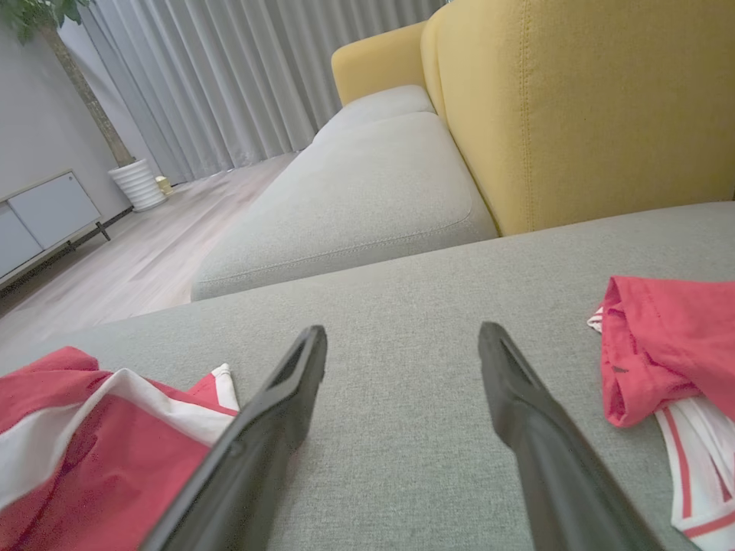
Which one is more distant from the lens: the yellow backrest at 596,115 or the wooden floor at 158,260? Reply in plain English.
It's the wooden floor.
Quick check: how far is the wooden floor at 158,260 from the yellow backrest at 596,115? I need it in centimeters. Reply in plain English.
It comes to 208.1 centimeters.
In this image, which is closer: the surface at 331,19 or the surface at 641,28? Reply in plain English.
Closer: the surface at 641,28
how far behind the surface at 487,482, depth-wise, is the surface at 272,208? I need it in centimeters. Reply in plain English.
The surface at 272,208 sits 63.1 centimeters further back.
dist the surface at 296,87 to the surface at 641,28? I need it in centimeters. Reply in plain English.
About 358.7 centimeters apart.
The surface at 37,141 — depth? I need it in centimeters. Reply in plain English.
275.6 centimeters, roughly.
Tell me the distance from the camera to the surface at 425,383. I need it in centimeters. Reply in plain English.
The depth is 25.4 centimeters.
